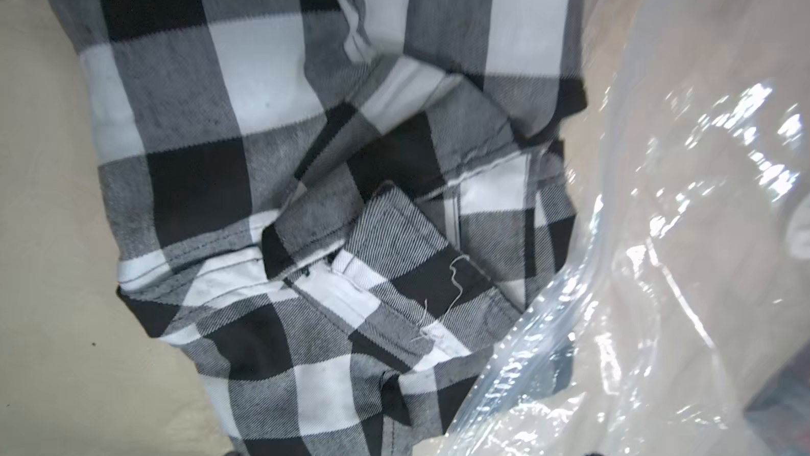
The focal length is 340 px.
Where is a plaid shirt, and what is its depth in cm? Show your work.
Location: (326, 126)
Opposite edges: (111, 227), (571, 227)
Span in the image = 571 - 111 = 460 px
Physical span ≈ 22.3 cm
Distance = focal length · physical span / span in the image = 340 · 22.3 / 460 = 16.5 cm
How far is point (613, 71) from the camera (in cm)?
20.3
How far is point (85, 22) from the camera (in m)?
0.130
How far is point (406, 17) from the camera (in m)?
0.155
